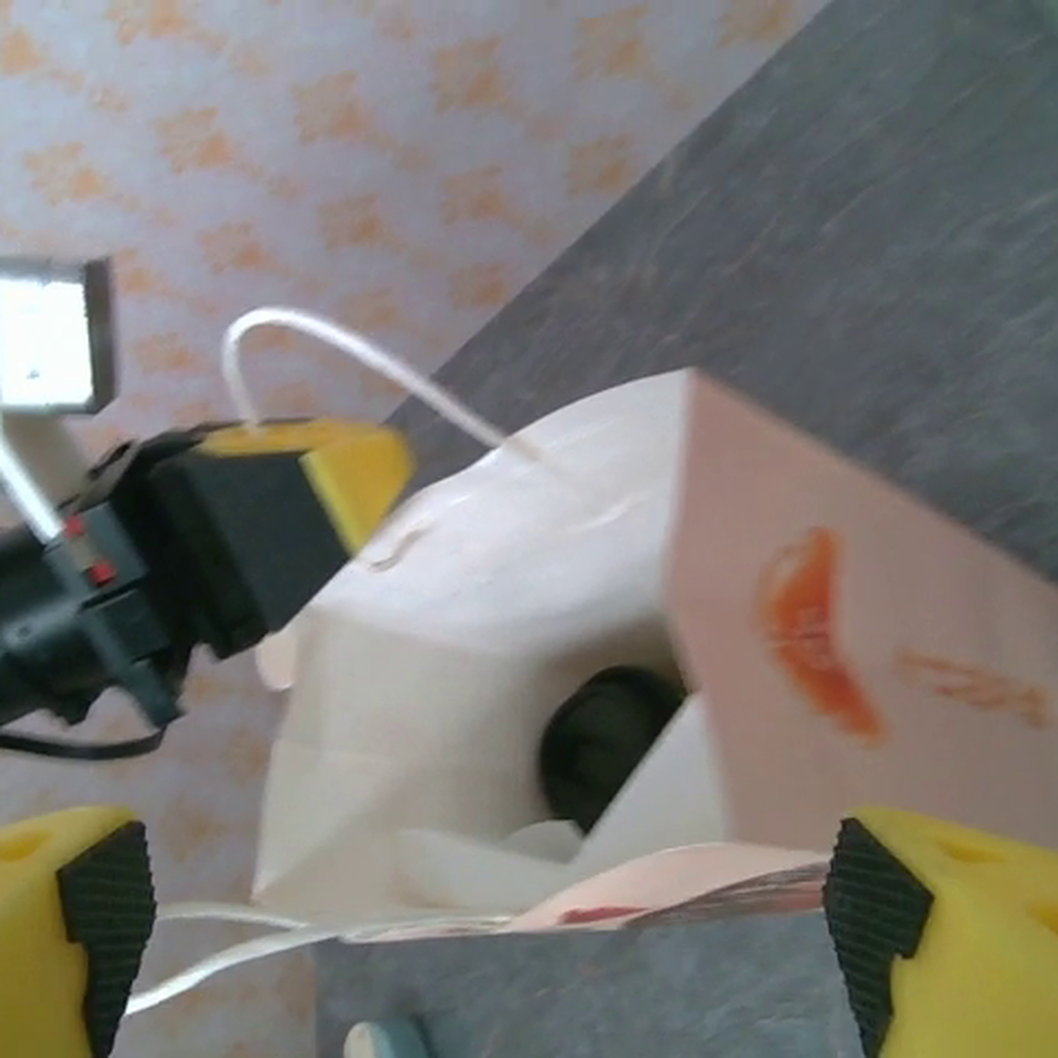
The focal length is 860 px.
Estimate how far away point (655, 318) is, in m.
0.60
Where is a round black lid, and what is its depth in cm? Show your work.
Position in the image: (618, 739)
Opposite edges: (547, 805), (647, 668)
Size in the image = sqrt((647 - 547)^2 + (805 - 668)^2) = 170 px
Actual size ≈ 7.8 cm
Depth = focal length * actual size / size in the image = 860 * 7.8 / 170 = 39.5 cm
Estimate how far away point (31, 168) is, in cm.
58.2
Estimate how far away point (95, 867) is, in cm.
8.2
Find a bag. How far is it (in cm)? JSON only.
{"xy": [873, 638], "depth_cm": 23.4}
